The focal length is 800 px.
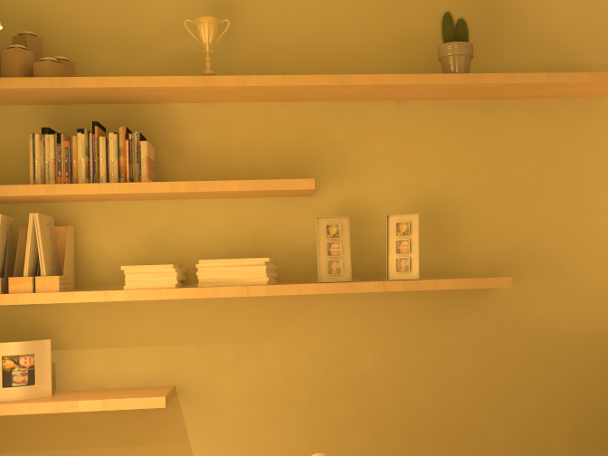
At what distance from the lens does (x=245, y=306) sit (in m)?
3.33

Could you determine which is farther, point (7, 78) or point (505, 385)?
point (505, 385)

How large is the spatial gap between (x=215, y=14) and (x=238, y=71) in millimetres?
256

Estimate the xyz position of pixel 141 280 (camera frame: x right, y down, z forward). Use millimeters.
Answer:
(-606, 199, 3045)

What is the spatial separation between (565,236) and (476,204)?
16.3 inches

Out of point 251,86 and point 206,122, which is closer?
point 251,86

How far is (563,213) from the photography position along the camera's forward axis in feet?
11.2

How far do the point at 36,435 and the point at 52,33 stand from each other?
64.3 inches

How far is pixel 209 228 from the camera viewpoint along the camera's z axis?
3342mm

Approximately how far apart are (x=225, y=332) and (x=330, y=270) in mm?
522

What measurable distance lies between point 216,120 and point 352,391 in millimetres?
1259

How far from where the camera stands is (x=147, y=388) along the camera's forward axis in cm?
325

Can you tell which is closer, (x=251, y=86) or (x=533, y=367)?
(x=251, y=86)

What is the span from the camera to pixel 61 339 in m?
3.30

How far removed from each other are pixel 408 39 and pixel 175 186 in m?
1.19

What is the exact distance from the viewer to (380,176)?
338 cm

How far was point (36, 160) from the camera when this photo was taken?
310 cm

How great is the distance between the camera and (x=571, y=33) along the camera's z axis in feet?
11.3

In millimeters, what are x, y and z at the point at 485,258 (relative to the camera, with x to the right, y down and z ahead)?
(773, 129, 3377)

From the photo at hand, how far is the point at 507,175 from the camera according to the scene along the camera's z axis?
340 cm

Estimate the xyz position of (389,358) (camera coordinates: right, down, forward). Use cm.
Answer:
(36, 55, 334)
